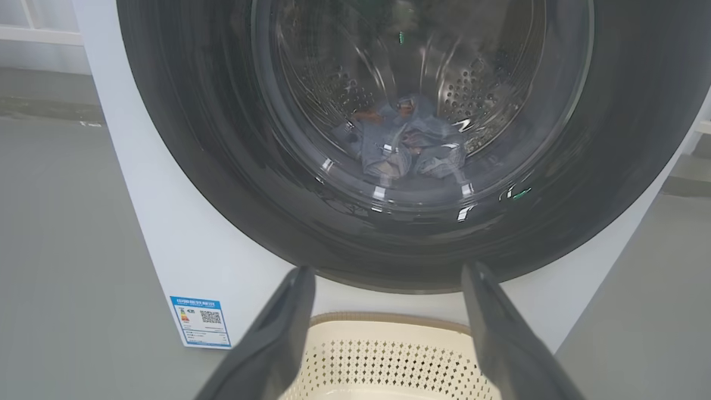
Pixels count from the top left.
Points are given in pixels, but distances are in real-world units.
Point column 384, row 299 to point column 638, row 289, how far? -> 0.639 m
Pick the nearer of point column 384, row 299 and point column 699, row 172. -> point column 384, row 299
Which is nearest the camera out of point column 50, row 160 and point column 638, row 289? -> point column 638, row 289
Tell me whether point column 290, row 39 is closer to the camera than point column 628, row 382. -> yes
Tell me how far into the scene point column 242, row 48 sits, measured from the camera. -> 0.343 m
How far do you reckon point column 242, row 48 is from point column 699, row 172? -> 1.530 m
